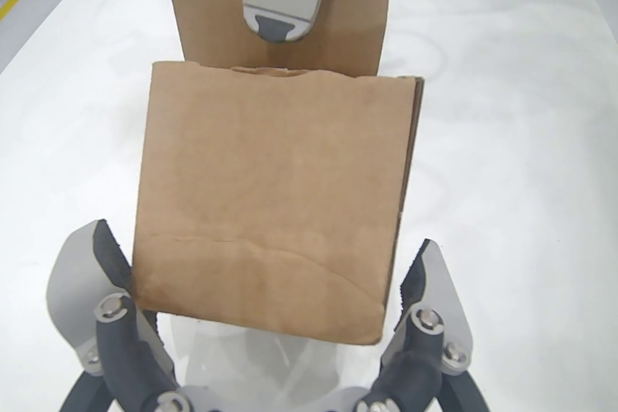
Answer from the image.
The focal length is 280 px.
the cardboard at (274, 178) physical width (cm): 9
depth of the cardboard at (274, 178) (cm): 9
